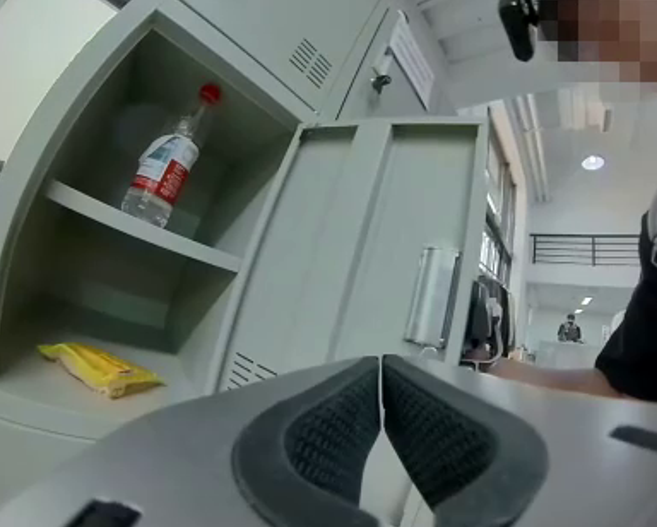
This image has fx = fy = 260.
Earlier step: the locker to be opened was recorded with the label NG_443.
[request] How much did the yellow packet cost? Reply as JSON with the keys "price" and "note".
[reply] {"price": null, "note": "The photo doesn't show what the yellow packet cost."}
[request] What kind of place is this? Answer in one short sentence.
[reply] It is an indoor space with metal lockers and a high ceiling.
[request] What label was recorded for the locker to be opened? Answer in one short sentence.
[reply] The recorded locker label was NG_443.
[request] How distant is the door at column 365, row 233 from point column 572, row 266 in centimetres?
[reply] distance from point column 572, row 266 to the door at column 365, row 233 is roughly 614.9 cm
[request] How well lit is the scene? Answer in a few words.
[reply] Brightly lit, with shadows inside the locker.
